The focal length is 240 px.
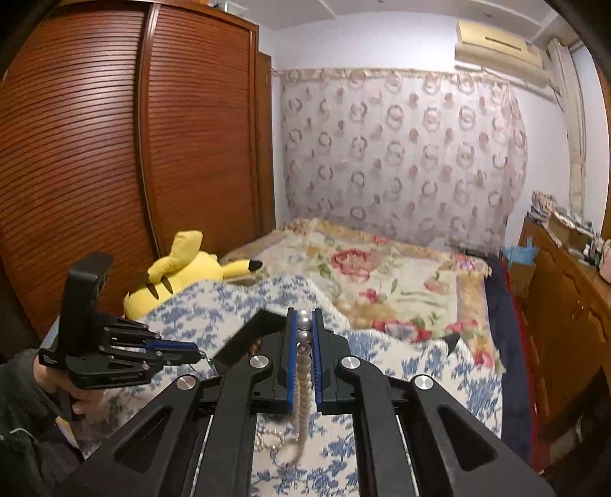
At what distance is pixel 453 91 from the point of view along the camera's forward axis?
1.251 m

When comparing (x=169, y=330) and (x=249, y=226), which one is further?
(x=249, y=226)

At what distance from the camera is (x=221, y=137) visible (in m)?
1.046

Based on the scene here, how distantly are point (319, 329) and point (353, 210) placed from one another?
2.149 meters

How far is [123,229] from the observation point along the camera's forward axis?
2.424 ft

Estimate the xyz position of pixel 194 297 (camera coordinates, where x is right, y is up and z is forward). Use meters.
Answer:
(-0.252, -0.089, 0.494)

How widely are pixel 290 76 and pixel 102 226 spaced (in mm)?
2133

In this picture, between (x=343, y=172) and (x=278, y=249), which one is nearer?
(x=278, y=249)

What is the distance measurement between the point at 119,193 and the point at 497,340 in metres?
1.557

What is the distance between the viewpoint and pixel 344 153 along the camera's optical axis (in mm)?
1958

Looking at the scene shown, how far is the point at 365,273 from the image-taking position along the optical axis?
1096 mm

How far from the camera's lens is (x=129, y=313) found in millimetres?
574

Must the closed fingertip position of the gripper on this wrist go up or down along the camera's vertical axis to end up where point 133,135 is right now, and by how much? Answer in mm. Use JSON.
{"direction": "up", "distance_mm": 527}

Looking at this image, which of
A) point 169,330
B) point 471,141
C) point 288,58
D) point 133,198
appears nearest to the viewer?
point 169,330

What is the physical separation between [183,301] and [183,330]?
97 mm

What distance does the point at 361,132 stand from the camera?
1802 mm

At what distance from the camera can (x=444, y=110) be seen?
4.518ft

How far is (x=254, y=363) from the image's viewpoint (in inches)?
3.04

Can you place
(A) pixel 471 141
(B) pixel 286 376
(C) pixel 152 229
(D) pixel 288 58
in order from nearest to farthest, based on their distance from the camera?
(B) pixel 286 376 < (C) pixel 152 229 < (A) pixel 471 141 < (D) pixel 288 58

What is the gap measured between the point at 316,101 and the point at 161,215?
1.764 m

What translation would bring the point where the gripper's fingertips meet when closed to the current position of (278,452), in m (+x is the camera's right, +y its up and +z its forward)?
(-0.031, -0.197, 0.081)

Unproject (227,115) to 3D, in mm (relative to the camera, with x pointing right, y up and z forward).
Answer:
(-405, 749, 1028)

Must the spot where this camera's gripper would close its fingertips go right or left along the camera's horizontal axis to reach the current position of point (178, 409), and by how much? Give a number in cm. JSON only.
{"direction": "left", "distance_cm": 3.8}

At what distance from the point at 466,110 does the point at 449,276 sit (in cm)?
142.5

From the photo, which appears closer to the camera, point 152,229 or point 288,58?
point 152,229

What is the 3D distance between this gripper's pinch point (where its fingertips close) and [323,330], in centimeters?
3.1

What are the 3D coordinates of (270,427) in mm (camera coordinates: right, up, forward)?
(-43, -217, 242)
